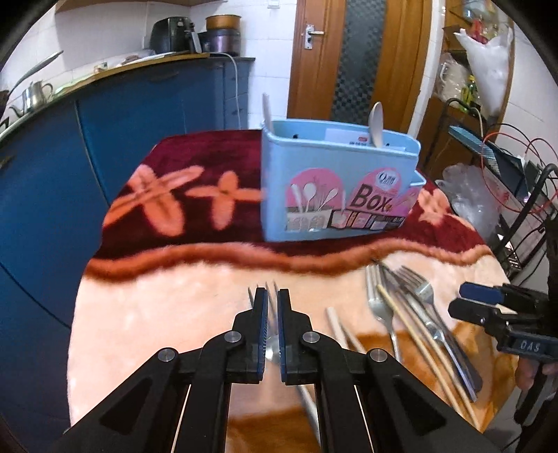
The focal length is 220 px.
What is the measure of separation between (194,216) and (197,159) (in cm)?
14.5

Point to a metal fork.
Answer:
(271,343)

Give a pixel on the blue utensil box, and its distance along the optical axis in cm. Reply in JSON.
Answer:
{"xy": [335, 188], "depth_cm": 17.7}

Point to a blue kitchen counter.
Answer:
(104,115)

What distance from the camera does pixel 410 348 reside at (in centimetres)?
14.0

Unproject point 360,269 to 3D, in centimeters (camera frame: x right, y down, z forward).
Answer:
(8.2, 3.0, 19.4)

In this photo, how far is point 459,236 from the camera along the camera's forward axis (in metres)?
0.243

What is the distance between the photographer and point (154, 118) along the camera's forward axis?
58.9 cm

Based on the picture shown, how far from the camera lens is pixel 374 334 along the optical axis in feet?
0.498

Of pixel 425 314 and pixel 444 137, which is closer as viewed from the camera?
pixel 425 314

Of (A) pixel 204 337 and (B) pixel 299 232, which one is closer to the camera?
(A) pixel 204 337

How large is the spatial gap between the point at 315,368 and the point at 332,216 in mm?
157

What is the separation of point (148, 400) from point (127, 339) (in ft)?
0.413

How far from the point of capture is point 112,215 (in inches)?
8.64

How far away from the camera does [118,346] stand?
0.408 feet

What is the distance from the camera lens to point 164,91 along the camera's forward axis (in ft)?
1.862

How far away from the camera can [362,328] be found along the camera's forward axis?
15.6cm

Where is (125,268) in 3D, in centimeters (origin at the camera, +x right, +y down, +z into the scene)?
(-14.7, 3.0, 17.4)

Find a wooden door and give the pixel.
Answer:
(349, 52)

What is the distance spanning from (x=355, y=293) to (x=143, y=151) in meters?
0.761

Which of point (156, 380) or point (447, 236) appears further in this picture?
point (447, 236)
